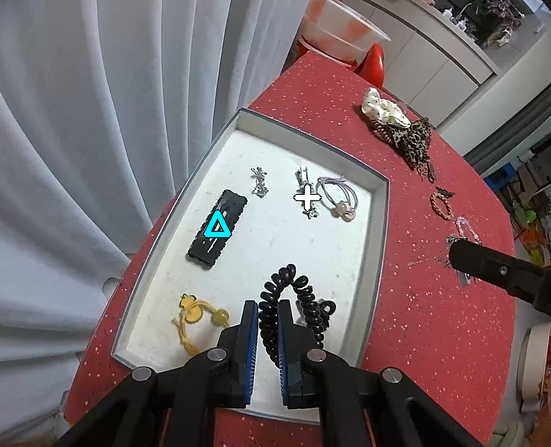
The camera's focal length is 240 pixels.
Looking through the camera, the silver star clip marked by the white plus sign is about 27.6 cm away.
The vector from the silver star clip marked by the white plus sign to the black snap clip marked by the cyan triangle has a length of 10.6 cm.
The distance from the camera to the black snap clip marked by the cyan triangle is 23.2 cm.
